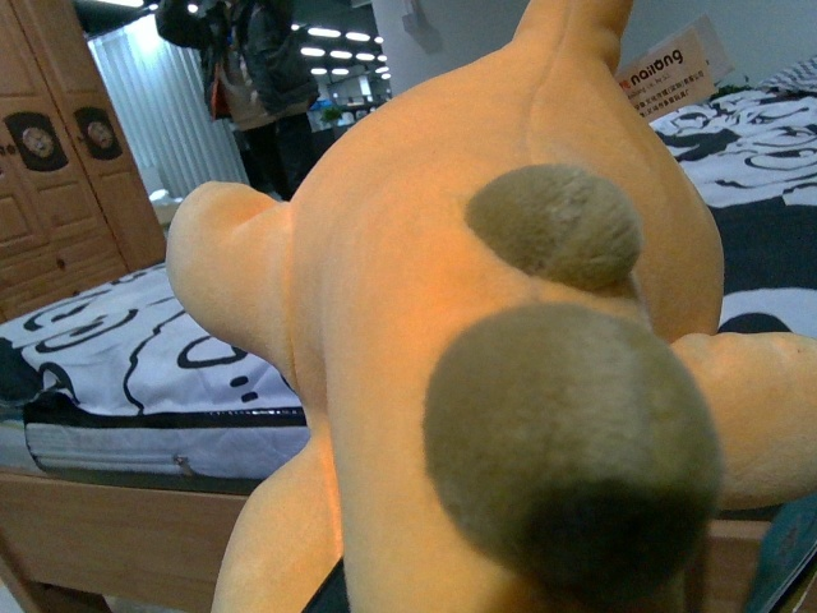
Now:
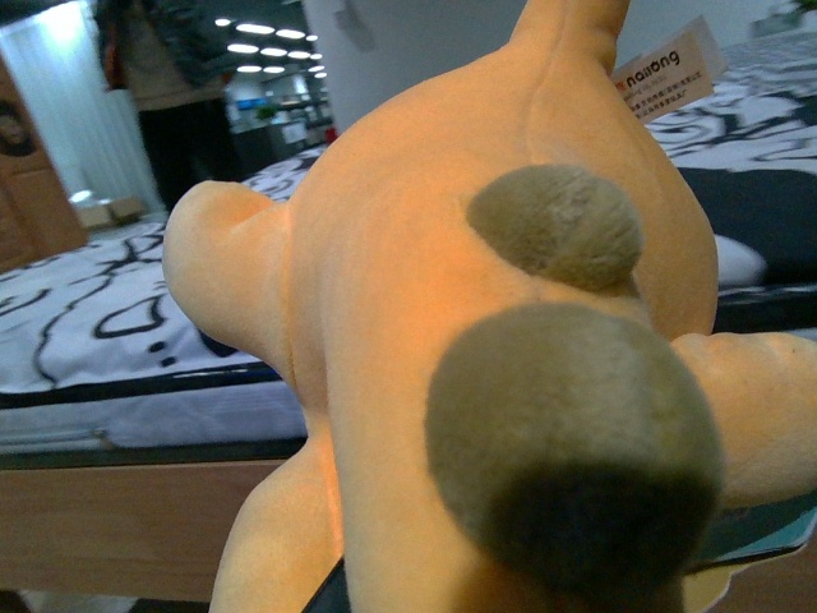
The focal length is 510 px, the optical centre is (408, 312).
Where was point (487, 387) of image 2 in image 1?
on the gripper
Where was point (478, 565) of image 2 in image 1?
moved
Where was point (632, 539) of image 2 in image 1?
on the gripper
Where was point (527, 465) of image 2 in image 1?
on the gripper
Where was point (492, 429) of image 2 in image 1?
on the gripper
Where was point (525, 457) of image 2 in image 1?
on the gripper
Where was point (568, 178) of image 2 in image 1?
on the gripper
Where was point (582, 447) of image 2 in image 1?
on the gripper
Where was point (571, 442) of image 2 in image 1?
on the gripper
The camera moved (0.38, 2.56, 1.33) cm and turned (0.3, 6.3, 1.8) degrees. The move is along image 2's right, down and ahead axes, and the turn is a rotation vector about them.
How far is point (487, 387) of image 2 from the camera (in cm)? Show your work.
Match in image 1: it moves with the camera, so can't triangulate
Depth ≈ 5.4 cm
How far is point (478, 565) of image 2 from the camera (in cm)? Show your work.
Match in image 1: it moved, so can't triangulate
Depth ≈ 5.2 cm
